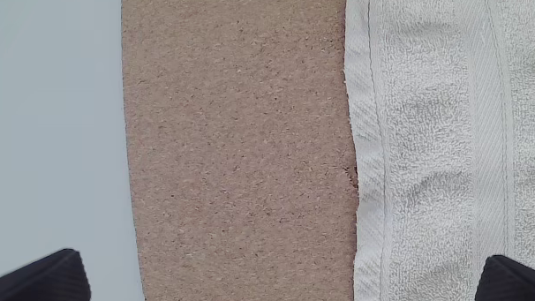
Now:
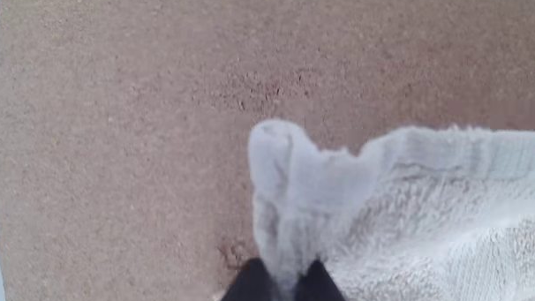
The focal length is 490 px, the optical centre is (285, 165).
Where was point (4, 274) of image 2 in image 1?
[138, 228]
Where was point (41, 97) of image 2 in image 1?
[172, 62]
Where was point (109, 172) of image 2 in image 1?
[241, 114]
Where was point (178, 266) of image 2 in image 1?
[310, 187]
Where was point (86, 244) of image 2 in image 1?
[224, 181]
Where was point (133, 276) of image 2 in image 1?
[270, 204]
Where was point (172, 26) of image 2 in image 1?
out of view
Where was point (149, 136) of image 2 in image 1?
[274, 79]
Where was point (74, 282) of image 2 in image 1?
[212, 220]
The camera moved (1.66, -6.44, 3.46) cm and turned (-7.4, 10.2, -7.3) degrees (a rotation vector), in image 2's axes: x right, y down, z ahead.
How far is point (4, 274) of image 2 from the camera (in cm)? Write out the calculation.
In image 1: (138, 228)
Lens distortion: too large to triangulate
Depth by eye ≈ 19.6 cm
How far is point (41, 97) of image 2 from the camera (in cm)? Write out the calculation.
In image 1: (172, 62)
Lens distortion: too large to triangulate
Depth by eye ≈ 18.9 cm
